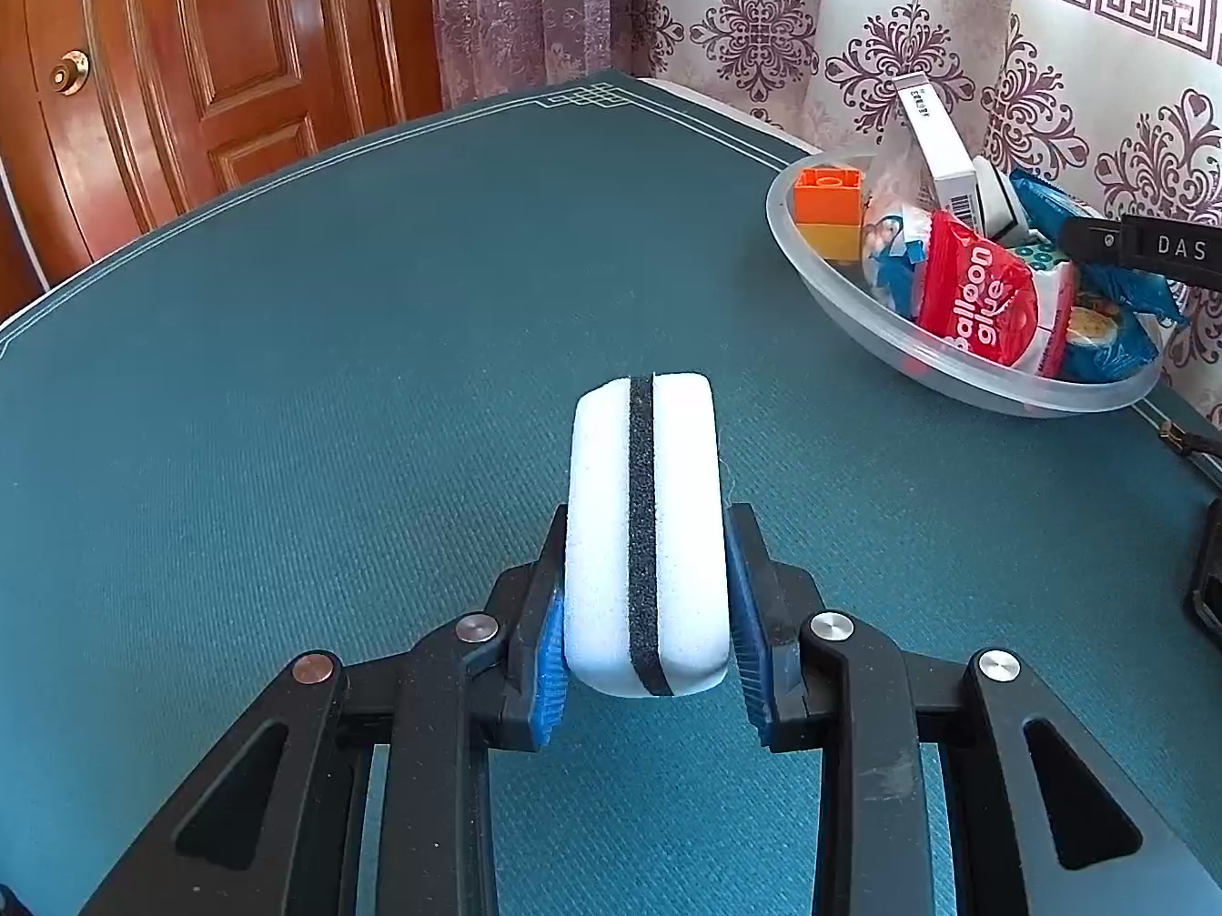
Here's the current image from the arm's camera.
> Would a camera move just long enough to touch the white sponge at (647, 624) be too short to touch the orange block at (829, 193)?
yes
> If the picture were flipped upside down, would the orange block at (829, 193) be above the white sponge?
no
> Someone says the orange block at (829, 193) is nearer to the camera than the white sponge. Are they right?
no
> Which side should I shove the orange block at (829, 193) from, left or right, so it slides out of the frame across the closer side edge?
left
